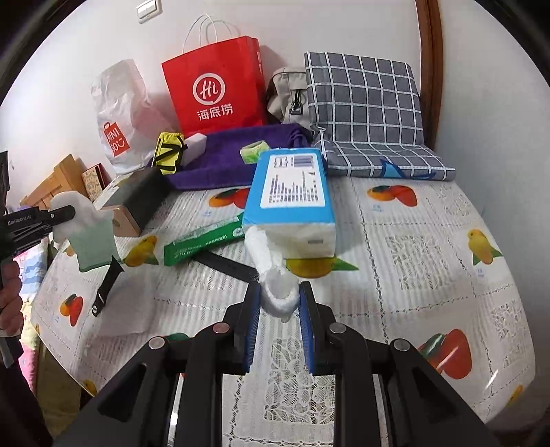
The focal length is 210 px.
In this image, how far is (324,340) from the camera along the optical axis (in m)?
0.070

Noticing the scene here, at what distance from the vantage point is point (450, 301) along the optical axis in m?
0.159

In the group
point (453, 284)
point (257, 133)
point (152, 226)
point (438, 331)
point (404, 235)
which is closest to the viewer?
point (438, 331)

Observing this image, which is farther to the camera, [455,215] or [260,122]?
[260,122]

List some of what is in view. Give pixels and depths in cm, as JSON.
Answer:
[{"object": "blue tissue pack", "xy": [291, 192], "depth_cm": 21.8}]

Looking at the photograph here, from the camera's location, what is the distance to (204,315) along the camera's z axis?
0.192 metres

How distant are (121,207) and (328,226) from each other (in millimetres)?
293

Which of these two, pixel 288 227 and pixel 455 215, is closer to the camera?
pixel 288 227

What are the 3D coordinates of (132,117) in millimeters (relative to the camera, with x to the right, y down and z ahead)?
(-365, -289, 372)

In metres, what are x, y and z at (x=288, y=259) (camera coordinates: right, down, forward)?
(0.010, 0.028, 0.231)

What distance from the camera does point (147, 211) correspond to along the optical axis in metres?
0.311

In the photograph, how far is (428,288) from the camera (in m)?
0.177

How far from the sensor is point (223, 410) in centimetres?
12.5

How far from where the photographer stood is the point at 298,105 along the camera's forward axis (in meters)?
0.423

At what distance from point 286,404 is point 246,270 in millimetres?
142

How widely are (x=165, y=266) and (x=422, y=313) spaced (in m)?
0.300

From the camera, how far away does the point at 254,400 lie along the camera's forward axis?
0.132m

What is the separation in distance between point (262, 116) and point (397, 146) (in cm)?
32.5
